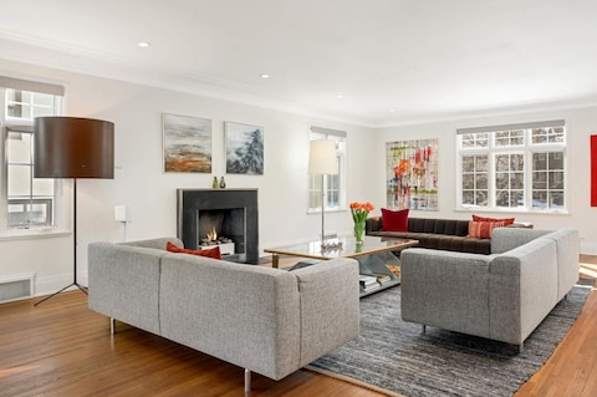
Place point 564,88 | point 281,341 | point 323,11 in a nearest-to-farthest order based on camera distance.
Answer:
1. point 281,341
2. point 323,11
3. point 564,88

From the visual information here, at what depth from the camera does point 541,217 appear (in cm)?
758

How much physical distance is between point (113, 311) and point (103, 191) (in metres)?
2.07

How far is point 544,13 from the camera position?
3.56m

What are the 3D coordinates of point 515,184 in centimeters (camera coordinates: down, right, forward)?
(-25, 384, 794)

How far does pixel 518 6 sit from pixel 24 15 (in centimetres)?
397

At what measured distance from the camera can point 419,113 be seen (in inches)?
332

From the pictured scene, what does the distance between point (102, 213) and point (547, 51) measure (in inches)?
199

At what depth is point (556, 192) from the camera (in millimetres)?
7500

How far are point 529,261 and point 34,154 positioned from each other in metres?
4.39

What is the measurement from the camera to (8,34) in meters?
4.07

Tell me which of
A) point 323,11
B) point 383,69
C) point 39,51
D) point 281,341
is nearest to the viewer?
point 281,341

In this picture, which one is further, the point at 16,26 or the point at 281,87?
the point at 281,87

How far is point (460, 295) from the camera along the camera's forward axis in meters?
3.11

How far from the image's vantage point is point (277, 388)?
8.33 feet

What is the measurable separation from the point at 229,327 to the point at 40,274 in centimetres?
307

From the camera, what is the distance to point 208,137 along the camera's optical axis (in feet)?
20.2

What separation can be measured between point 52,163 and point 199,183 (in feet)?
7.07

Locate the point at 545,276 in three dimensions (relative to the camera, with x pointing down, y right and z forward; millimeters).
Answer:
(590, 1868, 3417)

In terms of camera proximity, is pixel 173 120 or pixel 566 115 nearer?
pixel 173 120

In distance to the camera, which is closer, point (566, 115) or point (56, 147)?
point (56, 147)

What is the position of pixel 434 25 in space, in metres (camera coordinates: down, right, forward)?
(-1.50, 1.18, 3.85)

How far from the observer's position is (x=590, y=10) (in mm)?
3507
